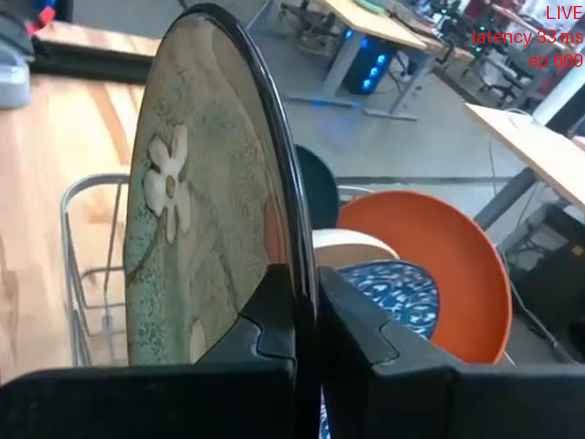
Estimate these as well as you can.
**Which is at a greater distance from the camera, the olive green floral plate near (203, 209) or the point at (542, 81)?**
I think the point at (542, 81).

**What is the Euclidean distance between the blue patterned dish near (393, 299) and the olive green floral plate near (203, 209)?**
The distance is about 16.6 cm.

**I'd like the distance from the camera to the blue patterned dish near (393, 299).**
I'd estimate 27.9 cm.

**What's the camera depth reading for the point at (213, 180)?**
Somewhere near 15.9 cm.

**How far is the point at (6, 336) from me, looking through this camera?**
Around 31.4 cm.

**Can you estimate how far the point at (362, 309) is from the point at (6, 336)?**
About 34.9 cm, straight-line.

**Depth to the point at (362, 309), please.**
Roughly 7.9 cm from the viewpoint.

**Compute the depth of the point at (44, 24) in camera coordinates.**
About 55.8 cm from the camera.

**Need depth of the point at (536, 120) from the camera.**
It's roughly 184.2 cm from the lens.

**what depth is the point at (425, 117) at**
Somewhere near 385.6 cm.

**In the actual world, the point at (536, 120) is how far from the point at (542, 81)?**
That's roughly 377.1 cm.

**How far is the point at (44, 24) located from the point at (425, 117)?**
Around 375.1 cm.

